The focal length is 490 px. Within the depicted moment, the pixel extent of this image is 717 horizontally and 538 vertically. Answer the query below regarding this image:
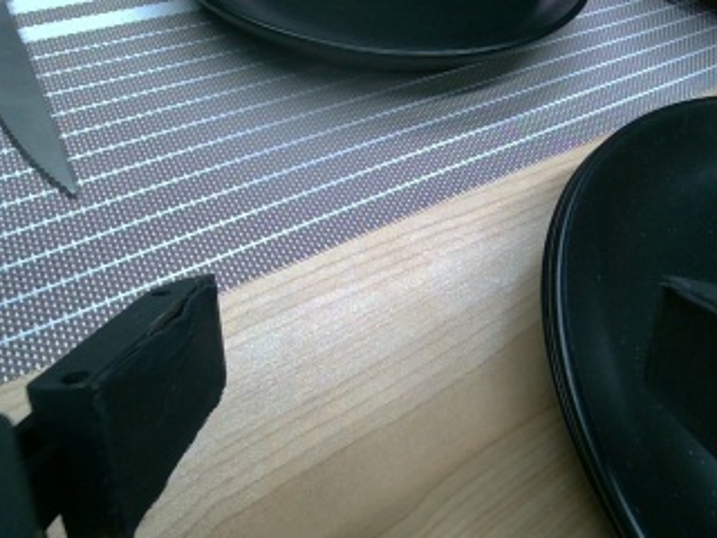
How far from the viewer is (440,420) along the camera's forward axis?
0.135 meters

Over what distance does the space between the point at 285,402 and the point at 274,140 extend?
103 millimetres

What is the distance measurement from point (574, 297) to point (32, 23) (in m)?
0.248

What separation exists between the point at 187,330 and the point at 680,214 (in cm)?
15.9

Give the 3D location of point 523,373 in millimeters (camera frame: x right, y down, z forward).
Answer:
(50, 32, 144)

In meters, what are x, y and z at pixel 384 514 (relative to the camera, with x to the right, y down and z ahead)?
(0.007, 0.062, 0.122)

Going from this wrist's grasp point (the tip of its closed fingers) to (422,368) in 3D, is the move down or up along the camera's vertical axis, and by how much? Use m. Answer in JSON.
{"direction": "down", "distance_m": 0.022}

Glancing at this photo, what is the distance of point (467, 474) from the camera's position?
128 millimetres

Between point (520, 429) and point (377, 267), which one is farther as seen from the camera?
point (377, 267)

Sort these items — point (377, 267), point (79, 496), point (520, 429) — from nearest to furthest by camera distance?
point (79, 496), point (520, 429), point (377, 267)

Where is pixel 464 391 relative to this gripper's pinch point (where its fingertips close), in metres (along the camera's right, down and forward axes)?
(0.015, 0.028, 0.028)

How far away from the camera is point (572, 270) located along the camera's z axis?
0.404 ft

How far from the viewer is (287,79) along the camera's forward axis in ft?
0.691

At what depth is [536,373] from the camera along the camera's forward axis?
14.5cm

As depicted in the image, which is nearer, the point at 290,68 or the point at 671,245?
the point at 671,245

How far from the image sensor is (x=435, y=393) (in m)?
0.140

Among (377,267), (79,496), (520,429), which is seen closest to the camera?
(79,496)

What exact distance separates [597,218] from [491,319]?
4.4cm

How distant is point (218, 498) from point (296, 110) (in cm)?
14.5

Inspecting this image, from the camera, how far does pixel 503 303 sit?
0.516 ft

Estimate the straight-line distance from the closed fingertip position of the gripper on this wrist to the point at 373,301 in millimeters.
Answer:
44

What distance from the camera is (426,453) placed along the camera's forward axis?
13.0 cm

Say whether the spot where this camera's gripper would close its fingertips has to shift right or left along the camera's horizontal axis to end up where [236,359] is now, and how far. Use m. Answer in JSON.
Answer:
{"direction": "left", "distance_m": 0.051}

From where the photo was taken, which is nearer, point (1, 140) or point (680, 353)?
point (680, 353)

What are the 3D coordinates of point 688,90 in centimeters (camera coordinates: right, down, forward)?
(16.2, -8.8, 22.8)

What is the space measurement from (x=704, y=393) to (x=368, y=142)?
14.6 centimetres

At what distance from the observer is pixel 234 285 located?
0.508 feet
